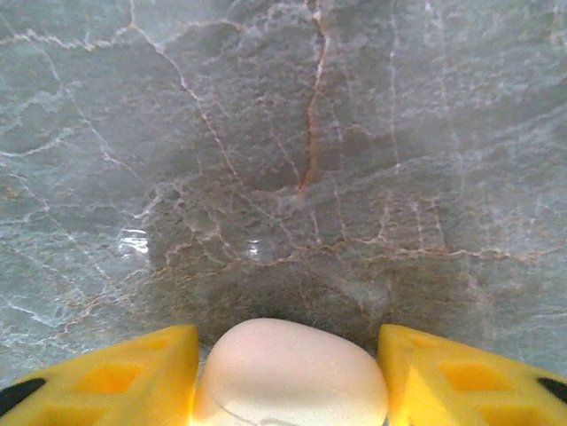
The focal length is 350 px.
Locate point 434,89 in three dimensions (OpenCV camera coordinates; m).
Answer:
(0.027, -0.022, 0.063)

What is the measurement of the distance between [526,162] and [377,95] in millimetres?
33

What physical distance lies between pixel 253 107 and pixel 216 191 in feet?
0.065

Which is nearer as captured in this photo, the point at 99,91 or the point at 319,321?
the point at 99,91

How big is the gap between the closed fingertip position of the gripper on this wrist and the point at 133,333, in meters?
0.043

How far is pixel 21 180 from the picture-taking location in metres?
0.076

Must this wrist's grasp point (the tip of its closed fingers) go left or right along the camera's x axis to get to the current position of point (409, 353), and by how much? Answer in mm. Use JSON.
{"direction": "right", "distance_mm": 26}

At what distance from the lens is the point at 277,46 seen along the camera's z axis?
6.1cm

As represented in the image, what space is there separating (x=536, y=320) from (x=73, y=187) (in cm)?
11.5

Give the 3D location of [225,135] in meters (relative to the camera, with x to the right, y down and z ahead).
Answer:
(-0.012, -0.015, 0.069)

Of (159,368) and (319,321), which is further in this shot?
(319,321)

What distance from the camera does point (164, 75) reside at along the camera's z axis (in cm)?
6.4

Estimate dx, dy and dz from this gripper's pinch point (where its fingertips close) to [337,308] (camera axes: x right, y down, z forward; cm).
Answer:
(1.2, -1.0, -0.6)

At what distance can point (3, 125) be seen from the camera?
7.1 cm

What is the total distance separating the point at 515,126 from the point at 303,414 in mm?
72

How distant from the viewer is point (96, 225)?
0.081m

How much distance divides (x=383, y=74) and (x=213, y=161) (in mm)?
37

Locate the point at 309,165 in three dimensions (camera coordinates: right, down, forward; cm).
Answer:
(0.5, -0.9, 7.1)

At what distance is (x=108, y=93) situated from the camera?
6.7 centimetres

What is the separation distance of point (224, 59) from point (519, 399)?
7.8 centimetres

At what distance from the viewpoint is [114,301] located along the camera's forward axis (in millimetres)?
91

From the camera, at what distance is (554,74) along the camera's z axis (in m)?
0.060

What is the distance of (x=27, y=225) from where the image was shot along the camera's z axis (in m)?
0.082
